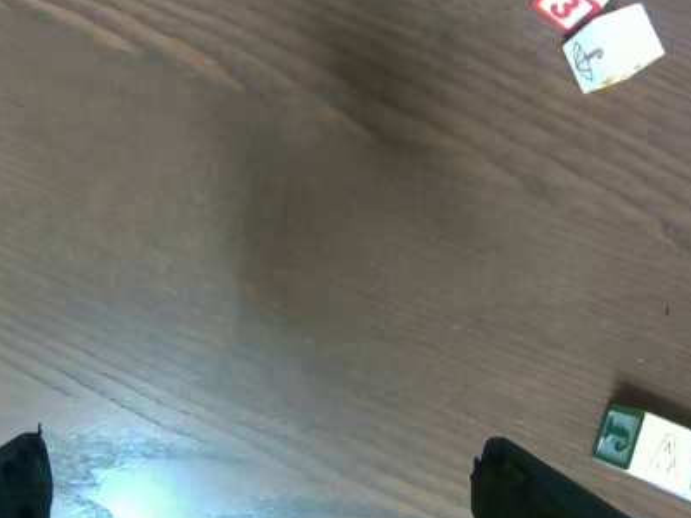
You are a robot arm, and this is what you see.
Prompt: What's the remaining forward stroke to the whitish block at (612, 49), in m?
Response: Estimated 0.235 meters.

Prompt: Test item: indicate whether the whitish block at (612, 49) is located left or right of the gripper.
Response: Right for the whitish block at (612, 49).

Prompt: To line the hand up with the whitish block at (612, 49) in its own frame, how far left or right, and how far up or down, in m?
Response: It's 0.179 meters right and 0.047 meters up.

